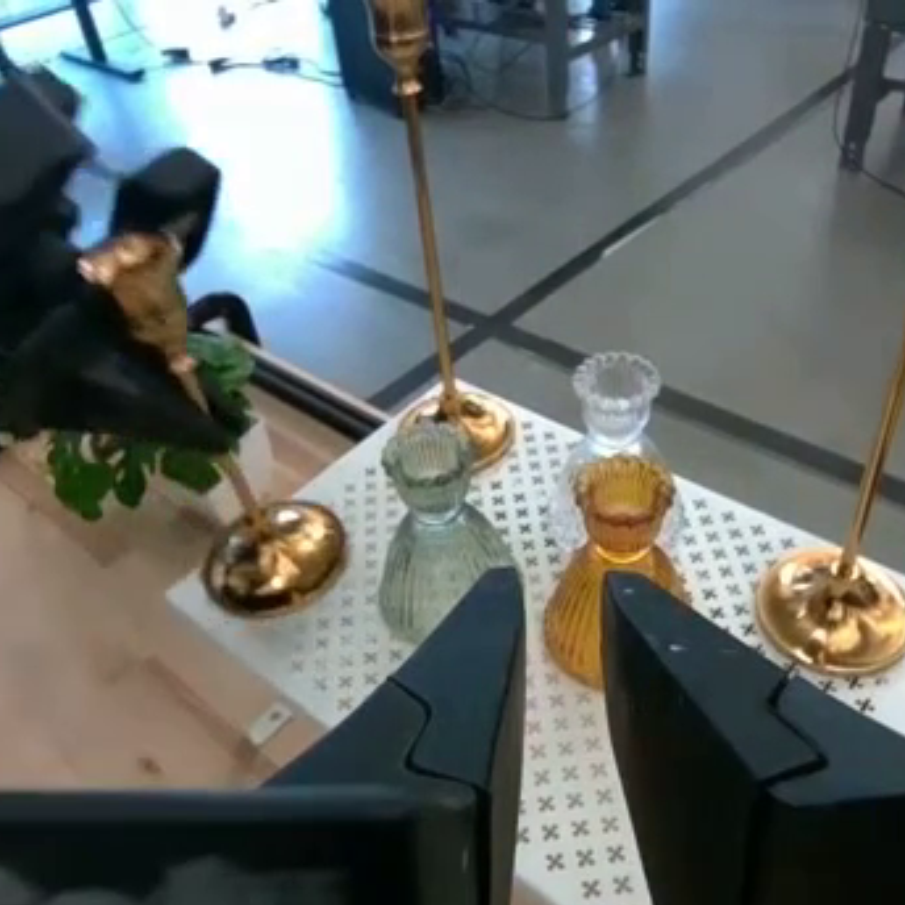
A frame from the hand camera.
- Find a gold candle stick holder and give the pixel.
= column 277, row 559
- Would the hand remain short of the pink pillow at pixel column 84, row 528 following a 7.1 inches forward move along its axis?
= no pink pillow in this image
